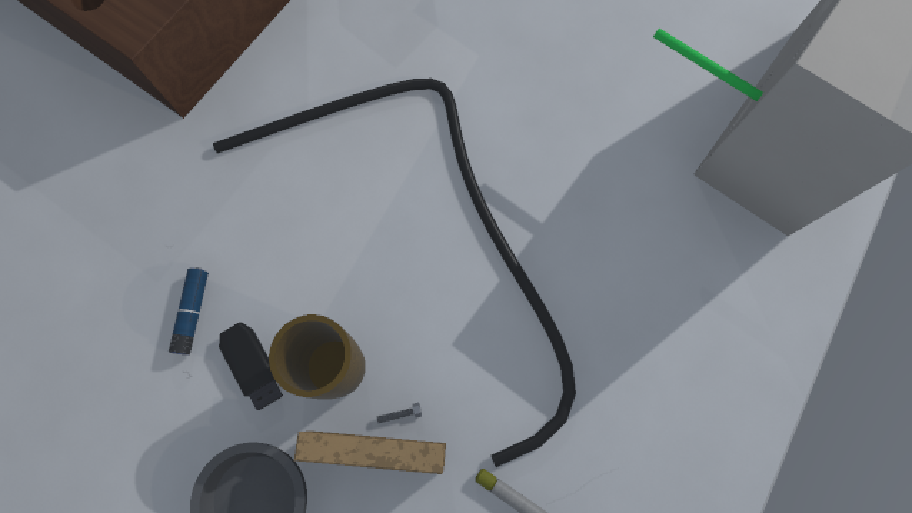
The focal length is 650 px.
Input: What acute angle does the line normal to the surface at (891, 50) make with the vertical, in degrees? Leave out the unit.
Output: 0
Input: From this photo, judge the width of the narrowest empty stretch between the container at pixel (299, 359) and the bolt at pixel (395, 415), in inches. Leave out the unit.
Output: 0.7
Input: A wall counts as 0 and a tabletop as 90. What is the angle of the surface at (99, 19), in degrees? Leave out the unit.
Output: 90
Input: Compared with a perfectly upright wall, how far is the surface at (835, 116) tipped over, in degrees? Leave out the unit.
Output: 0
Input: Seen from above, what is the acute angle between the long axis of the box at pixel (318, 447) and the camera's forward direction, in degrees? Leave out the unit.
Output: 84
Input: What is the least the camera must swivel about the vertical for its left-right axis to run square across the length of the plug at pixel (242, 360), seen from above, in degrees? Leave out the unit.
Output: 30
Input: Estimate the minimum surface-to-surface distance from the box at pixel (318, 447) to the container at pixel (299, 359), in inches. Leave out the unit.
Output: 0.6
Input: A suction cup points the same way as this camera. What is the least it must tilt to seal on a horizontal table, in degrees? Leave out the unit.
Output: 15
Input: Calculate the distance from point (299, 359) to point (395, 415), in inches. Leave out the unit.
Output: 2.2
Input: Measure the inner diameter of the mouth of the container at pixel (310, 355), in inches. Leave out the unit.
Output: 1.2
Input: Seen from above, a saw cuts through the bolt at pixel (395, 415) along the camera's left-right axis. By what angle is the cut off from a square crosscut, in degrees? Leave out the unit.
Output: 78
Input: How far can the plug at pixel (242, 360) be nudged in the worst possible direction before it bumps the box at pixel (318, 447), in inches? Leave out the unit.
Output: 0.9
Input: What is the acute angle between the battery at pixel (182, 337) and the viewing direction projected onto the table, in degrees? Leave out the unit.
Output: 8
